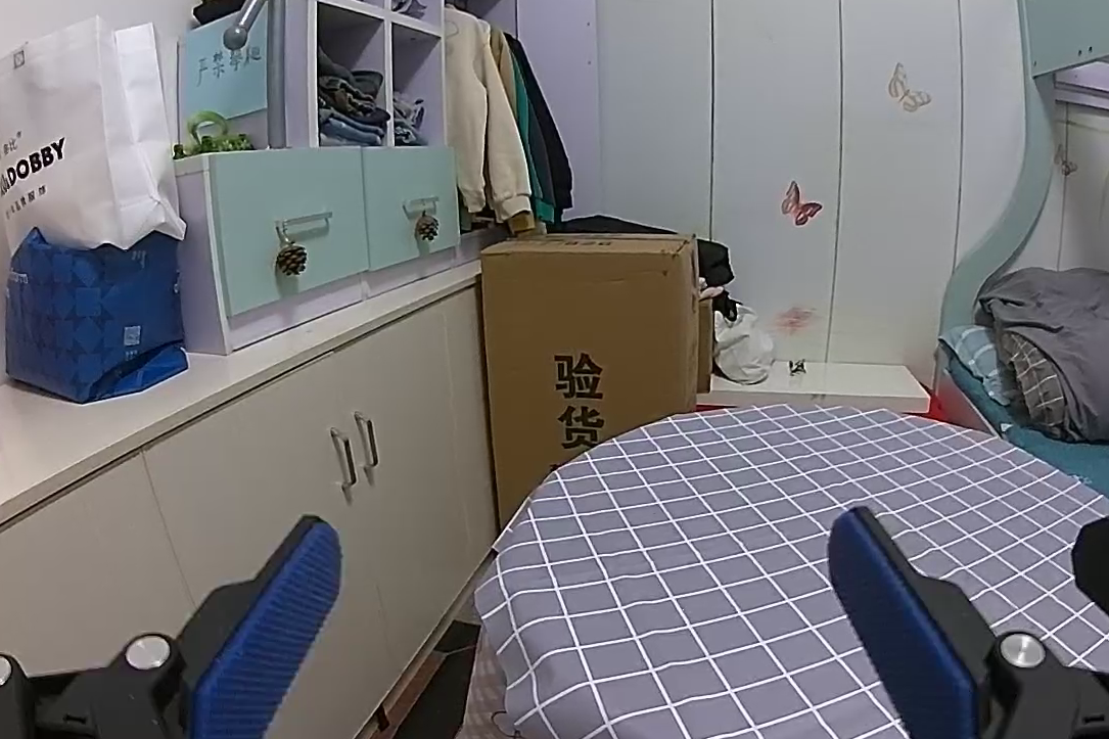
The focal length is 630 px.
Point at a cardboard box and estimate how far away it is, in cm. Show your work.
Pixel: (590, 323)
Opposite edges: (488, 382), (697, 370)
Size in the image = √((697 − 488)² + (382 − 370)²) = 209 px
Real size ≈ 46.4 cm
Distance from the camera = focal length × real size / size in the image = 630 × 46.4 / 209 = 139.9 cm
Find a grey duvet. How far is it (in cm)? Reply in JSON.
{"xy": [1090, 323], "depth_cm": 119.5}
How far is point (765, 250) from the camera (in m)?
1.863
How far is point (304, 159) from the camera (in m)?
0.923
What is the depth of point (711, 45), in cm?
172.9
